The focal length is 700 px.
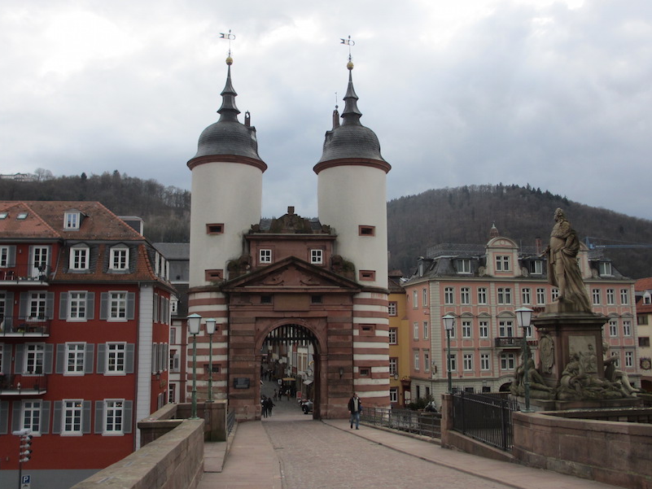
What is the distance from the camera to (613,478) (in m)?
12.0

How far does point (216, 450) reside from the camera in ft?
61.5

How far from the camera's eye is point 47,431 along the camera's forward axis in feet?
114

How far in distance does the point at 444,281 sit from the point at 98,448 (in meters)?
29.0

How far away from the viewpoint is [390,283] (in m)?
61.8

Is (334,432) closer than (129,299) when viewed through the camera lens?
Yes

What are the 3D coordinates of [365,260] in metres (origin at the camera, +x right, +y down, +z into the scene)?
(2.30, 0.96, 41.13)

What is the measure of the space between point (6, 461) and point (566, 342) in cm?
2903

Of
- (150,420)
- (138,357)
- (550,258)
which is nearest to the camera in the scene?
(150,420)

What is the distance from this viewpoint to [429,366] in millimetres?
54154

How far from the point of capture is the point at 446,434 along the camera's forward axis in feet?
65.7

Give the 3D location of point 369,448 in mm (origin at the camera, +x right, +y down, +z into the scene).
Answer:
(1337, 6340, 21678)

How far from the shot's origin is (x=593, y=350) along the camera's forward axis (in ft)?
57.4

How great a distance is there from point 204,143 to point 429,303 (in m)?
22.4

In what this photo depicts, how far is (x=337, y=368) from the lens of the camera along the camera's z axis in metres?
38.9

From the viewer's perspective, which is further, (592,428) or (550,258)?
(550,258)

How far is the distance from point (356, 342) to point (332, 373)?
2.27 m

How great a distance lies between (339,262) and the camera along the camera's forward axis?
4030 cm

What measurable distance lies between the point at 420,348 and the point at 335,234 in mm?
18437

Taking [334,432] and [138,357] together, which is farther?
[138,357]

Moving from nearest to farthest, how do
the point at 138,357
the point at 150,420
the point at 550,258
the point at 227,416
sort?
the point at 150,420 < the point at 550,258 < the point at 227,416 < the point at 138,357

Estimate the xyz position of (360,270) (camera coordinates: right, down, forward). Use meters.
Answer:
(2.00, 1.53, 40.97)

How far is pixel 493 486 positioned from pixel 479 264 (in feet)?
142
